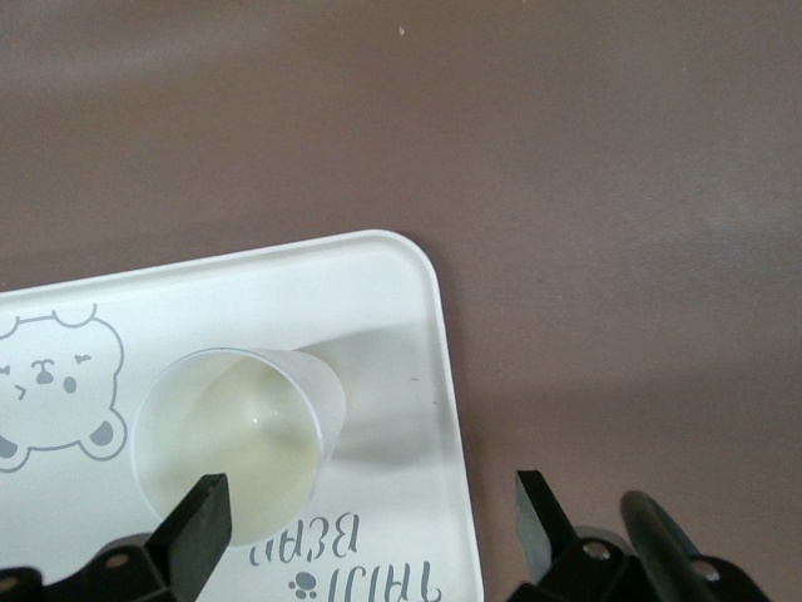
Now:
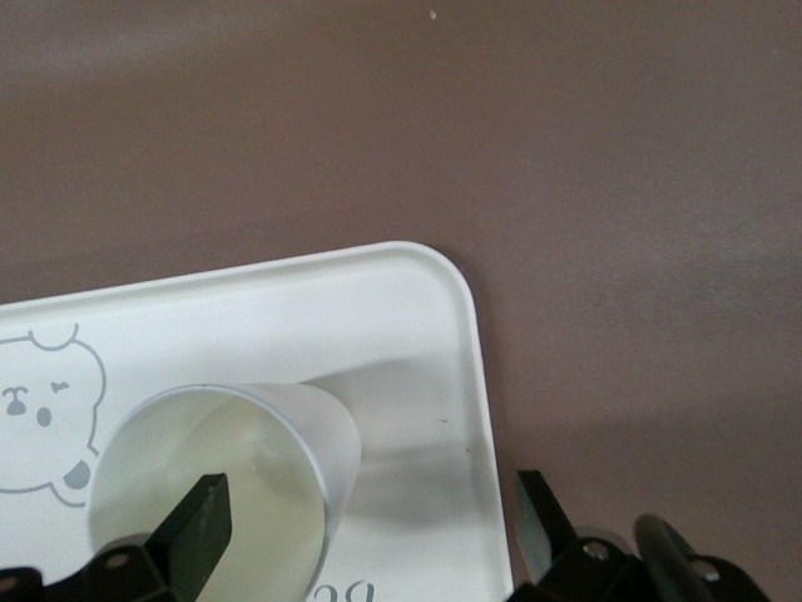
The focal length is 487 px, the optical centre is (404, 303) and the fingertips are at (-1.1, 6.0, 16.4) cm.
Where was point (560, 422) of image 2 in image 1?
[511, 379]
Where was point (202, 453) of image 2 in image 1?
[214, 409]
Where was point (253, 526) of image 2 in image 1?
[258, 466]
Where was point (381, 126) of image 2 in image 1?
[358, 128]
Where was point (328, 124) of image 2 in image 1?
[312, 127]
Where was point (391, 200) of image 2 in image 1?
[368, 193]
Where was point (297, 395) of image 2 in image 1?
[293, 358]
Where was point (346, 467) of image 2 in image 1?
[333, 419]
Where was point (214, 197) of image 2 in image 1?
[213, 191]
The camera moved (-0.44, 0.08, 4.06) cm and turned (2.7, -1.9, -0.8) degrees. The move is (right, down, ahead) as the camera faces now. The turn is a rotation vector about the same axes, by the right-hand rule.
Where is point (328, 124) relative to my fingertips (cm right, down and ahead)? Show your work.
In image 1: (312, 127)
Lens distortion: small
Corrected for the turn = (312, 127) rotated by (-2.7, 1.9, 0.8) degrees = (332, 152)
Parallax in y = 152 - 124 = 28 px
Pixels from centre = 152 - 303 = -151 px
Depth = (focal length × move down - pixels from centre × move ahead) / parallax = (487 × 0.08 - (-151) × 4.06) / 28 = (38.96 - (-613.06)) / 28 = 652.02 / 28 = 23.3 cm
Right of the camera = (x - centre x) × depth / focal length = (328 - 404) × 23.3 / 487 = -3.6 cm
Down from the camera = (y - centre y) × depth / focal length = (124 - 303) × 23.3 / 487 = -8.6 cm
From the fingertips = (right, down, depth) - fingertips = (-3.6, -8.6, 23.3) - (-1.1, 6.0, 16.4) = (-2.5, -14.6, 6.9) cm
Between the fingers? no
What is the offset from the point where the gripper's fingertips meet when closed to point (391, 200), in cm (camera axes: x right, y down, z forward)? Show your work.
In image 1: (368, 193)
Lens distortion: small
Corrected for the turn = (368, 193) rotated by (-2.7, 1.9, 0.8) degrees = (386, 217)
Parallax in y = 217 - 200 = 17 px
Pixels from centre = 217 - 303 = -86 px
Depth = (focal length × move down - pixels from centre × move ahead) / parallax = (487 × 0.08 - (-86) × 4.06) / 17 = (38.96 - (-349.16)) / 17 = 388.12 / 17 = 22.8 cm
Right of the camera = (x - centre x) × depth / focal length = (391 - 404) × 22.8 / 487 = -0.6 cm
Down from the camera = (y - centre y) × depth / focal length = (200 - 303) × 22.8 / 487 = -4.8 cm
From the fingertips = (right, down, depth) - fingertips = (-0.6, -4.8, 22.8) - (-1.1, 6.0, 16.4) = (0.5, -10.8, 6.4) cm
Between the fingers? no
